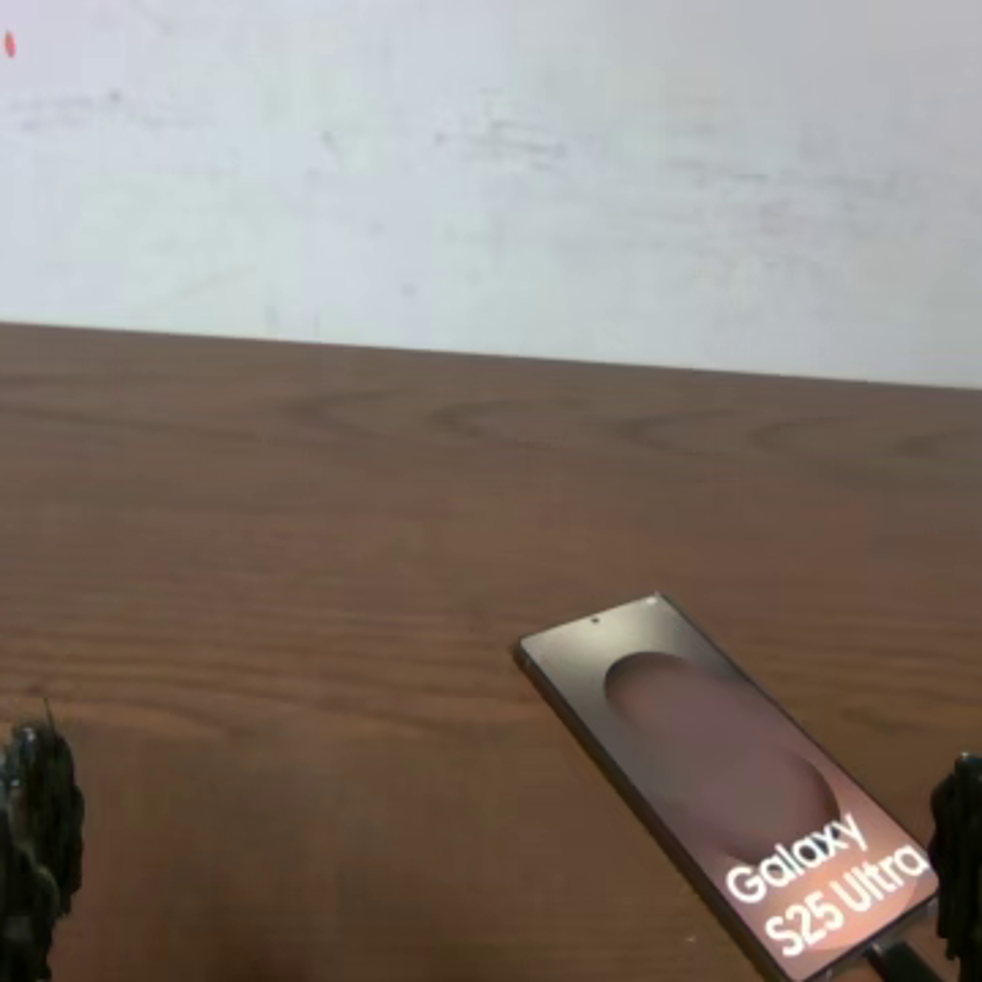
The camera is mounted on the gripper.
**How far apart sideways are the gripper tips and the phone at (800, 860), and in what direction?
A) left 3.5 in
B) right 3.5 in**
B

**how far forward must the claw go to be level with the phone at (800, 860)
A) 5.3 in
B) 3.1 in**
A

